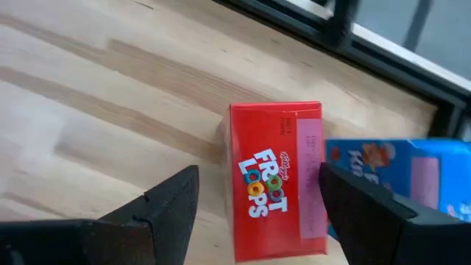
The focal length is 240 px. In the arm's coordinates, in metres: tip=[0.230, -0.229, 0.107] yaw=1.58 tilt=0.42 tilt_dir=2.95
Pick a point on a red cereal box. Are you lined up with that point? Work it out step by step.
Red cereal box: pixel (277, 216)
Going straight down, the gripper lands at: (263, 173)
Gap right in the picture ≈ 0.006 m
Gap up in the picture ≈ -0.019 m
Picture right, in the arm's axes = (cos(yaw), sin(yaw)) = (cos(1.58), sin(1.58)) = (-0.009, 1.000)
Picture up, in the arm's axes = (-sin(yaw), cos(yaw)) = (-1.000, -0.009)
Move = gap right × picture right + gap up × picture up = 0.006 × (-0.009, 1.000) + (-0.019) × (-1.000, -0.009) = (0.019, 0.006) m
Target = tip + move = (0.230, -0.229) + (0.019, 0.006) = (0.249, -0.223) m
Distance to move = √(0.019² + 0.006²) = 0.01992 m
Lined up (within 0.02 m)? 0.01992 < 0.02, so yes
